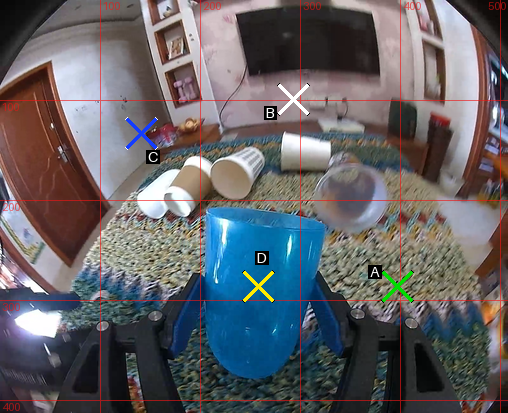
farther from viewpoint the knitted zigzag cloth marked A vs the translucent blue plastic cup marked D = knitted zigzag cloth
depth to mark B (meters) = 1.373
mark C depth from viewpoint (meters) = 2.228
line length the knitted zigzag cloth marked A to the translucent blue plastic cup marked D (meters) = 0.174
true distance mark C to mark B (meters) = 2.151
